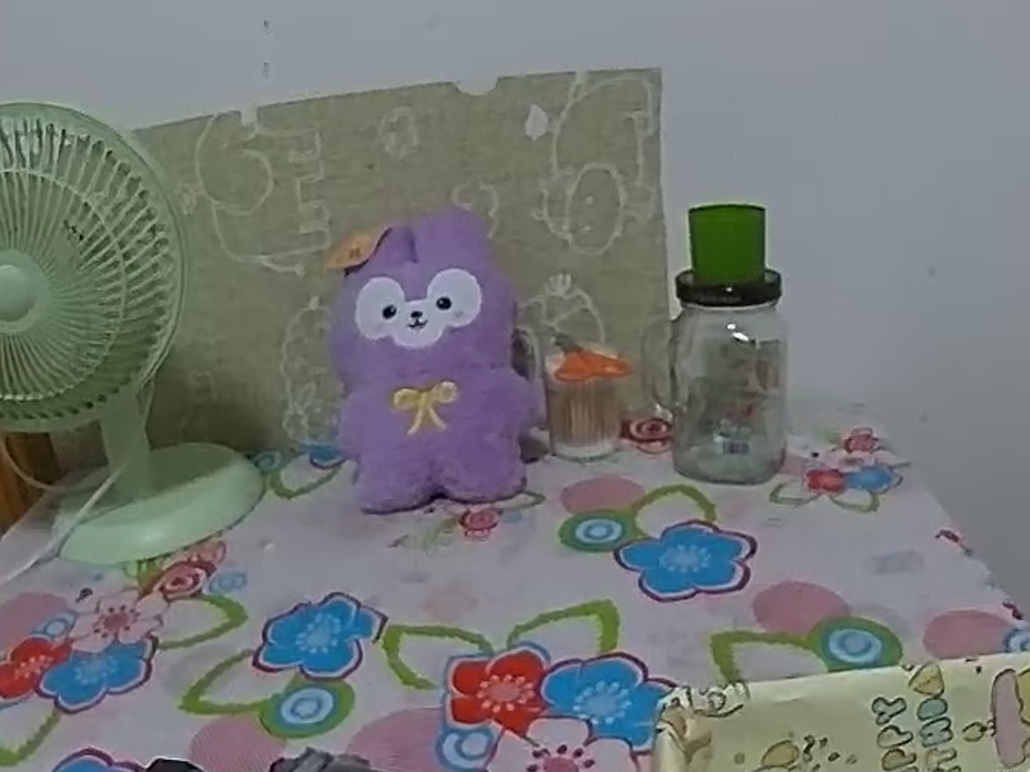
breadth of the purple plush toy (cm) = 12.7
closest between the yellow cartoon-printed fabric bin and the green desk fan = yellow cartoon-printed fabric bin
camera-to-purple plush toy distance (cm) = 62.9
